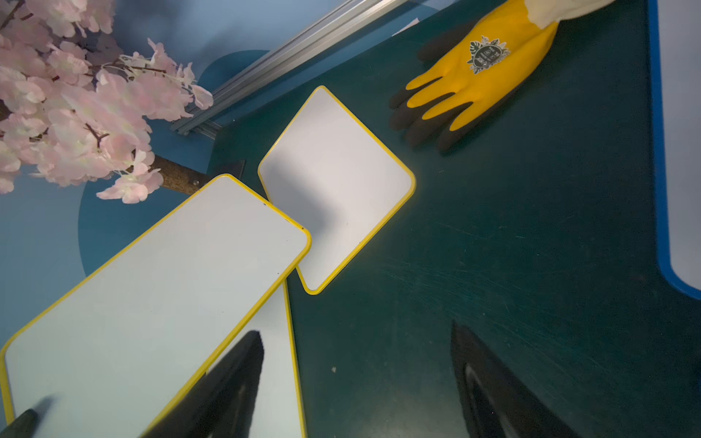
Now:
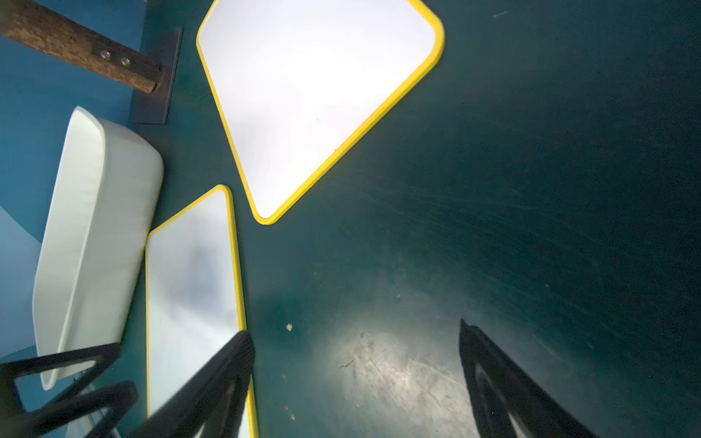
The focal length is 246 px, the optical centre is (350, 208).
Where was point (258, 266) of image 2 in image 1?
[308, 326]
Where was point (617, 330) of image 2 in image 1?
[520, 334]
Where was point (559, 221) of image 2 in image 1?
[484, 277]
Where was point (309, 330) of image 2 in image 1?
[349, 369]
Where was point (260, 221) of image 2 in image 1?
[309, 293]
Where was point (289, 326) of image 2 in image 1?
[334, 369]
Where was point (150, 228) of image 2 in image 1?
hidden
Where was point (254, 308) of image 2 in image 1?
[305, 362]
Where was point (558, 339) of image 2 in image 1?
[494, 345]
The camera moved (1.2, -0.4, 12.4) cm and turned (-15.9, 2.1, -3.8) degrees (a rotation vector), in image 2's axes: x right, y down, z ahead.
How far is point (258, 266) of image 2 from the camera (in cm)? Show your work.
Match in image 1: (308, 326)
Lens distortion: small, but non-square pixels can throw off triangulation
Depth by eye ≈ 23.5 cm
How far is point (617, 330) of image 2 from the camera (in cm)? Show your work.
Match in image 1: (520, 334)
Lens distortion: small, but non-square pixels can throw off triangulation
Depth by eye ≈ 10.9 cm
